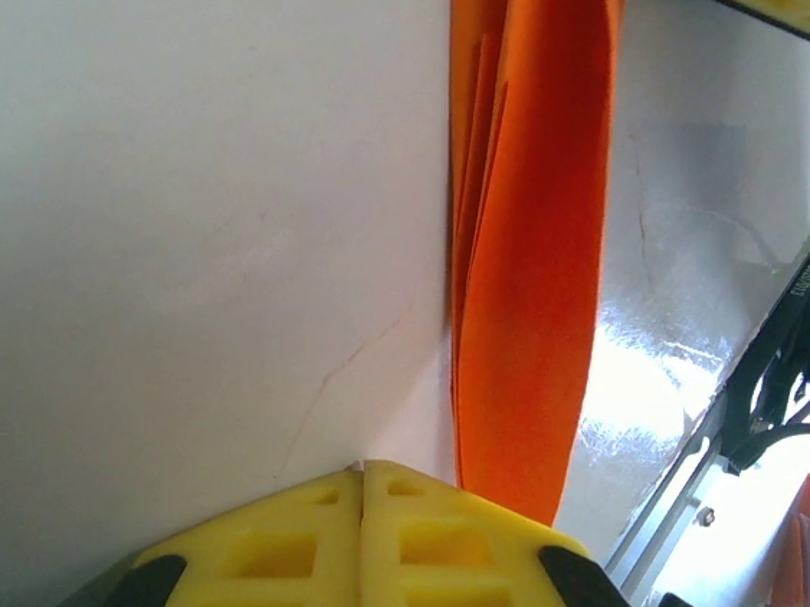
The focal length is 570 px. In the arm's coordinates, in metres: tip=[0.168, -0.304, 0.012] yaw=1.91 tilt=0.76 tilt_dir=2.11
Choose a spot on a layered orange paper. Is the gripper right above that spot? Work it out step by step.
Layered orange paper: pixel (531, 223)
Where the gripper would land: (360, 489)
Error right in the picture: about 0.031 m
Error up in the picture: about 0.041 m
Picture right, in the arm's axes = (cos(yaw), sin(yaw)) = (cos(1.91), sin(1.91)) = (-0.333, 0.943)
Picture up, in the arm's axes = (-sin(yaw), cos(yaw)) = (-0.943, -0.333)
Move = error right * picture right + error up * picture up = 0.031 * (-0.333, 0.943) + 0.041 * (-0.943, -0.333) = (-0.049, 0.016) m
New position = tip + move = (0.168, -0.304) + (-0.049, 0.016) = (0.119, -0.288) m
Distance to move = sqrt((-0.049)^2 + 0.016^2) = 0.052 m
Lined up (within 0.02 m)? 0.052 >= 0.02, so no
